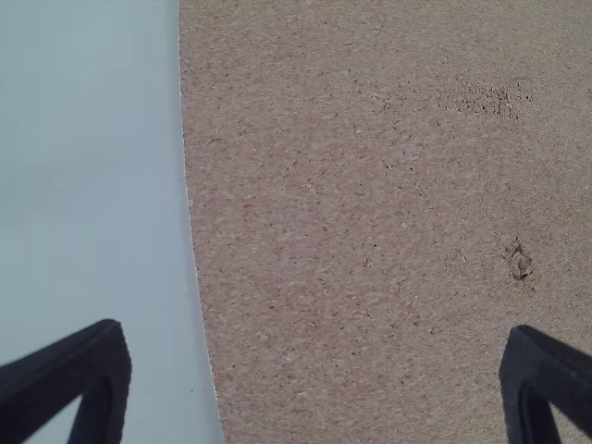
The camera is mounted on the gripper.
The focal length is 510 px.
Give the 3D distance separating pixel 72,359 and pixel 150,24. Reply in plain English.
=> Looks like 167 mm.
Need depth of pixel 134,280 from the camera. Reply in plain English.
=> I'd say 170 mm.
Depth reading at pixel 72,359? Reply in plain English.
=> Maybe 71 mm.
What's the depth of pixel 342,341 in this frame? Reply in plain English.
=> That's 172 mm.
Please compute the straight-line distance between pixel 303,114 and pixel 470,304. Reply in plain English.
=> That's roughly 95 mm.
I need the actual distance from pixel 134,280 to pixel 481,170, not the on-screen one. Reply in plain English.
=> About 138 mm apart.
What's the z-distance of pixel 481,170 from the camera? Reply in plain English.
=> I'd estimate 193 mm.
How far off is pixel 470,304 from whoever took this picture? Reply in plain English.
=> It's 180 mm away.
